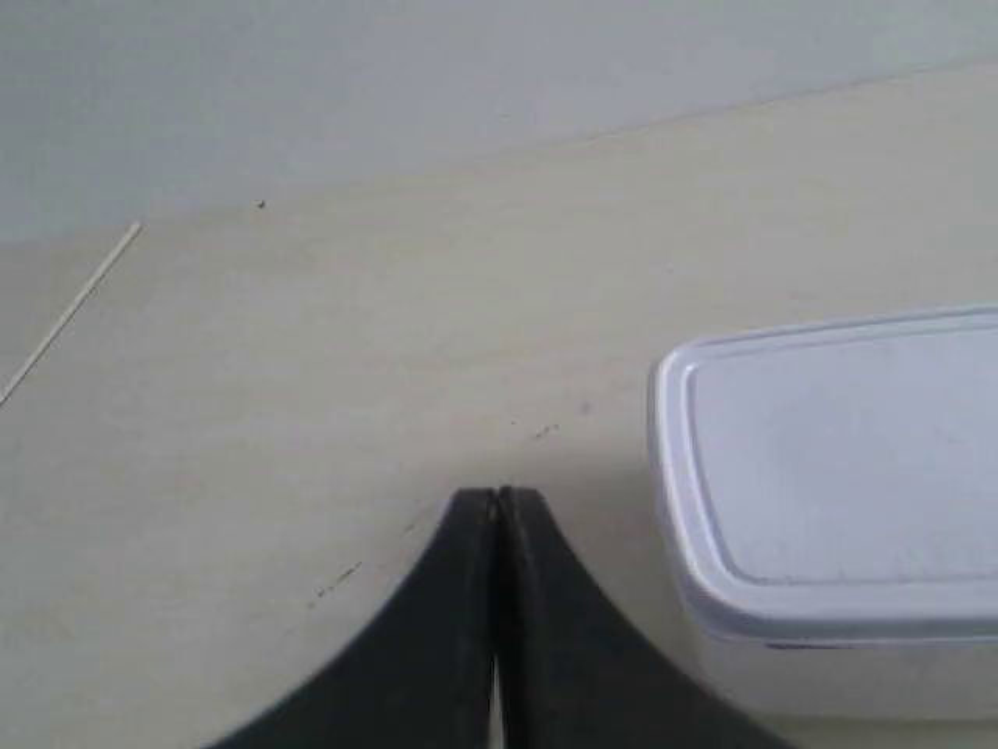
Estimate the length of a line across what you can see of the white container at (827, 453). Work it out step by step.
Real span ≈ 13.7 cm
Edges: (824, 325), (824, 713)
Apparent span = 713 - 325 = 388 px
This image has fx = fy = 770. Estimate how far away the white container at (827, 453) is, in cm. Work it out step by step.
Depth = focal length * real span / apparent span = 770 * 13.7 / 388 = 27.2 cm
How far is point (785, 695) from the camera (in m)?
0.235
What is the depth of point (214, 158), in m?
0.666
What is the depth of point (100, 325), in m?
0.559
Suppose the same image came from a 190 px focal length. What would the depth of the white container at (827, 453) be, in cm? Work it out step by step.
Depth = focal length * real span / apparent span = 190 * 13.7 / 388 = 6.7 cm
